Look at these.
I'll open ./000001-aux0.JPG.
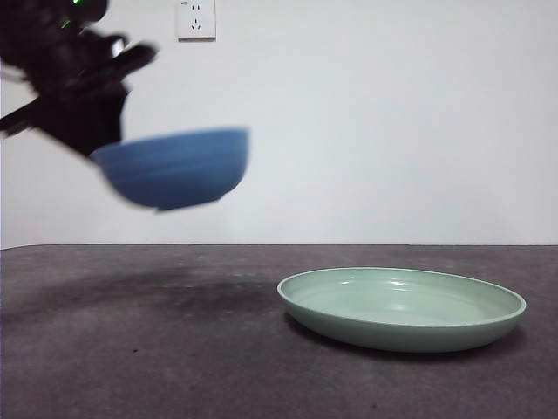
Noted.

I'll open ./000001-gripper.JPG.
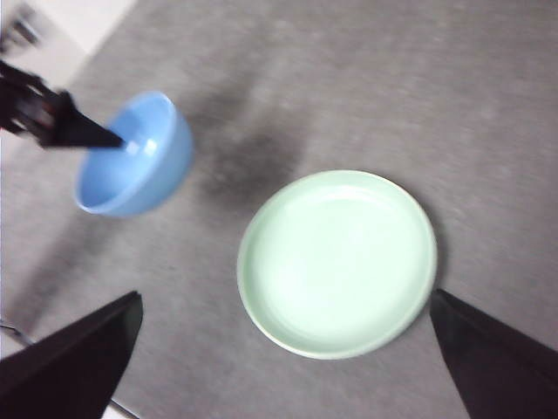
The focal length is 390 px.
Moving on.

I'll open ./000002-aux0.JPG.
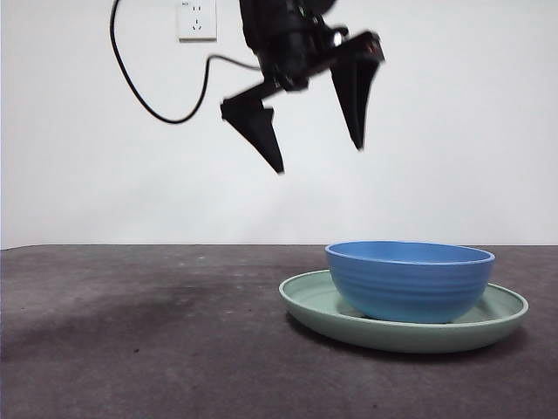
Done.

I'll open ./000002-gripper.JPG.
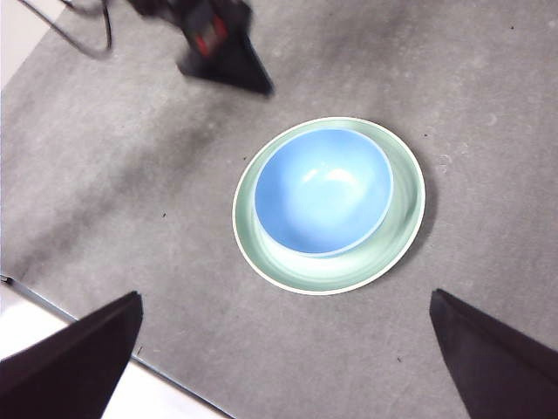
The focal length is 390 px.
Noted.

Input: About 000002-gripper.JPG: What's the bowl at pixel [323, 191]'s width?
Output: 133 mm
